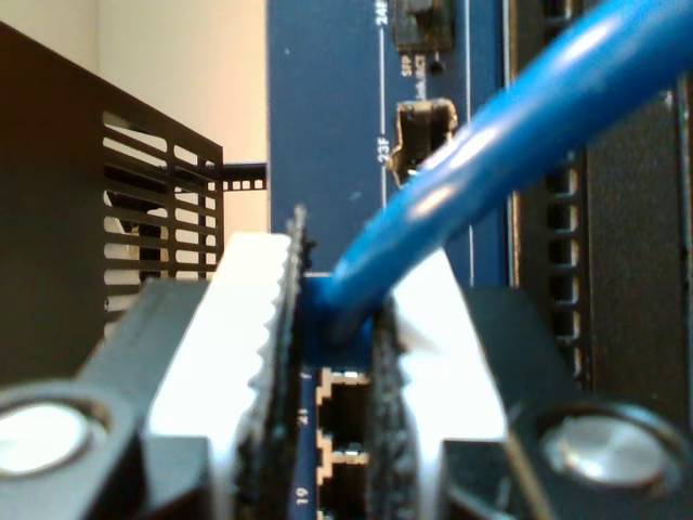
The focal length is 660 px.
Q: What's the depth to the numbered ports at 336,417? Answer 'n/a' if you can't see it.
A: Roughly 0.139 metres
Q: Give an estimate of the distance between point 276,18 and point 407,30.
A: Roughly 0.029 metres
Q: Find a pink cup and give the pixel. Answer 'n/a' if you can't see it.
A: n/a
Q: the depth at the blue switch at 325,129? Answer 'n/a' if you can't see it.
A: Roughly 0.142 metres
